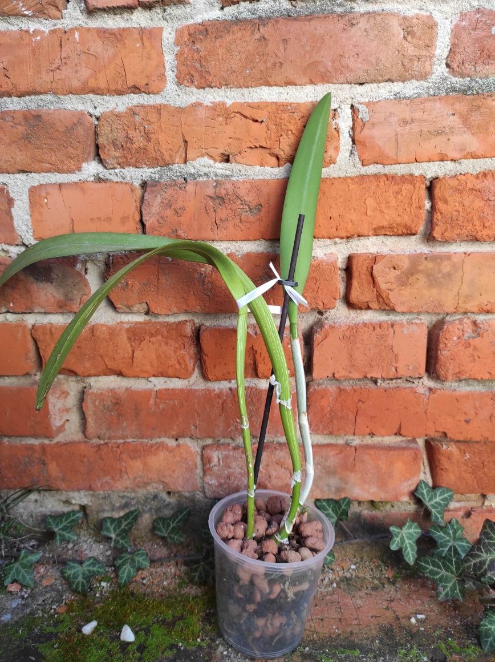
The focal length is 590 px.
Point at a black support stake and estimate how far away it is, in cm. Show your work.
Pixel: (280, 335)
Endpoints: (254, 482), (301, 214)
Span in pixels = √((301 − 254)² + (482 − 214)²) = 272 px
Physical span ≈ 22.2 cm
Depth = focal length × physical span ÷ span in pixels = 590 × 22.2 ÷ 272 = 48.2 cm
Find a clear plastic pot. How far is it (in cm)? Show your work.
Pixel: (264, 590)
Endpoints: (261, 489), (267, 658)
Span in pixels = √((267 − 261)² + (658 − 489)²) = 169 px
Physical span ≈ 13.5 cm
Depth = focal length × physical span ÷ span in pixels = 590 × 13.5 ÷ 169 = 47.1 cm
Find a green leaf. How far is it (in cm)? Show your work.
Pixel: (304, 197)
Endpoints: (289, 319), (325, 95)
Span in pixels = √((325 − 289)² + (319 − 95)²) = 227 px
Physical span ≈ 19.2 cm
Depth = focal length × physical span ÷ span in pixels = 590 × 19.2 ÷ 227 = 49.9 cm
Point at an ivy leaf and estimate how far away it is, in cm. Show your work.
Pixel: (444, 574)
Endpoints: (435, 556), (456, 599)
Span in pixels = √((456 − 435)² + (599 − 556)²) = 48 px
Physical span ≈ 4.2 cm
Depth = focal length × physical span ÷ span in pixels = 590 × 4.2 ÷ 48 = 51.6 cm
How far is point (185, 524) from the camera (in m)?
0.593
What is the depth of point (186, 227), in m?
0.535
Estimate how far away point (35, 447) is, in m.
0.584
